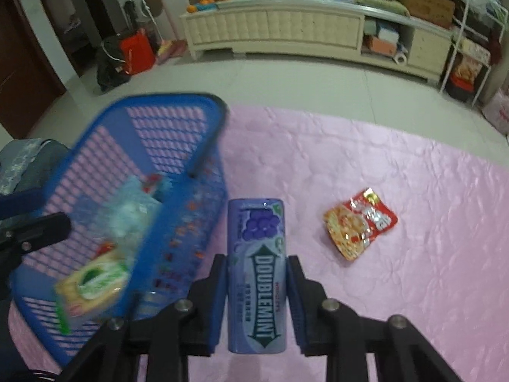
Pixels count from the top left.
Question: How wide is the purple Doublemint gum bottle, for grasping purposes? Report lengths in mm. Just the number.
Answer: 27

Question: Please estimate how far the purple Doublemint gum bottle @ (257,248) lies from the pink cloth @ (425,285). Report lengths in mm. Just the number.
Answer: 225

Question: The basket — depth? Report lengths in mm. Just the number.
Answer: 231

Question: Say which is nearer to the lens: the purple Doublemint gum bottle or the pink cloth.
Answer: purple Doublemint gum bottle

